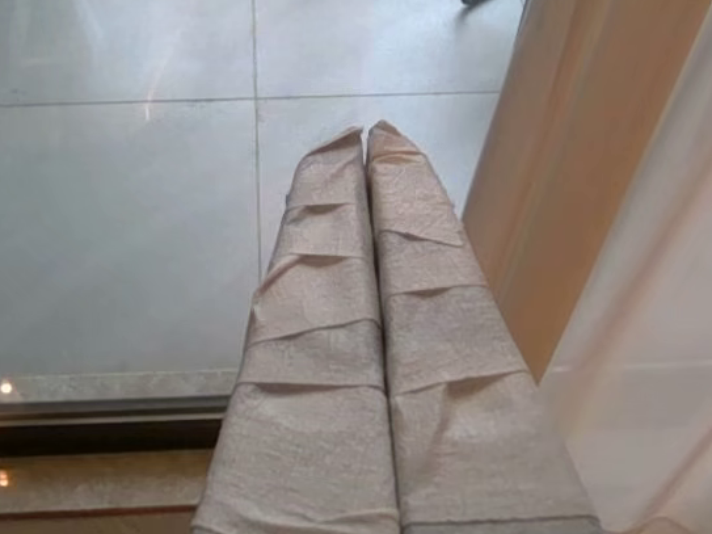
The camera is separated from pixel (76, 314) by 1.3 m.
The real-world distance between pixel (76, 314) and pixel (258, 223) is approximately 0.3 m.
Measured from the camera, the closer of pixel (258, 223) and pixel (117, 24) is pixel (258, 223).
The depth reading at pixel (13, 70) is 1.5 m.
